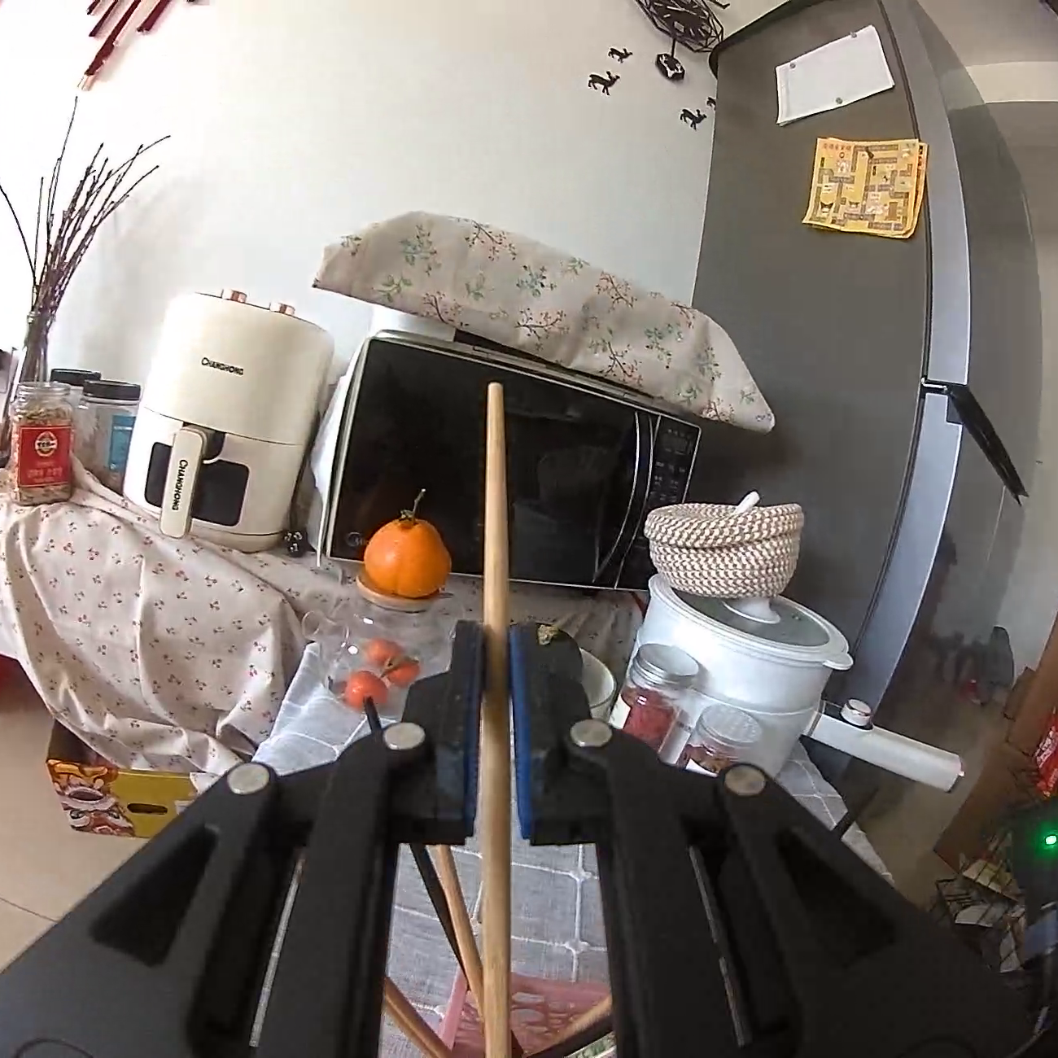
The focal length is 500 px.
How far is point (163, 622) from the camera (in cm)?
45.5
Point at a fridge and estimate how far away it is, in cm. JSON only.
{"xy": [844, 365], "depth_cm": 57.8}
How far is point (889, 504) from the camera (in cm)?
50.0
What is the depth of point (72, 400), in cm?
46.9
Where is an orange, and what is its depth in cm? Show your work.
Pixel: (406, 557)
Edges: (360, 570), (442, 538)
Apparent span = √((442 − 360)² + (570 − 538)²) = 88 px
True span ≈ 8.2 cm
Depth = focal length × true span / apparent span = 500 × 8.2 / 88 = 46.6 cm
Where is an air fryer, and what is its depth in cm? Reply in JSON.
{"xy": [225, 425], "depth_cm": 49.0}
